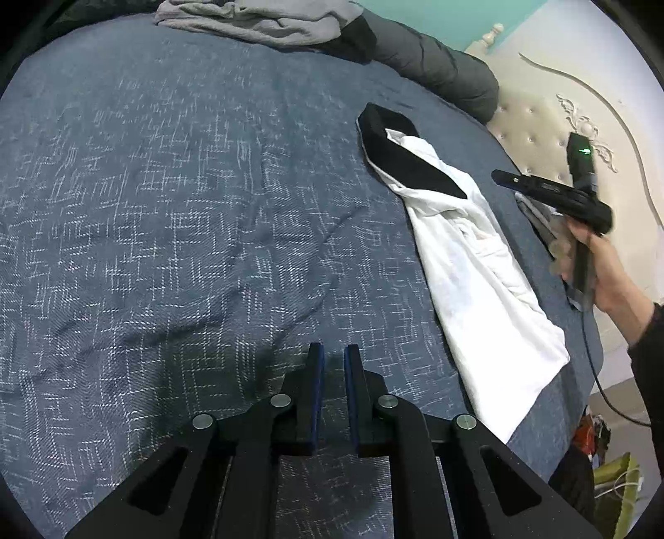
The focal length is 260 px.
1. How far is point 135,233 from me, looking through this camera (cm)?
It's about 12.7 cm away.
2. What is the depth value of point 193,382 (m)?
Close to 0.111 m.
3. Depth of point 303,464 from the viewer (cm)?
About 11.3 cm.
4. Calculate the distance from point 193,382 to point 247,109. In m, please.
roughly 0.271 m
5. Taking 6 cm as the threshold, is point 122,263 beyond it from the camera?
yes
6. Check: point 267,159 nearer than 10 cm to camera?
no
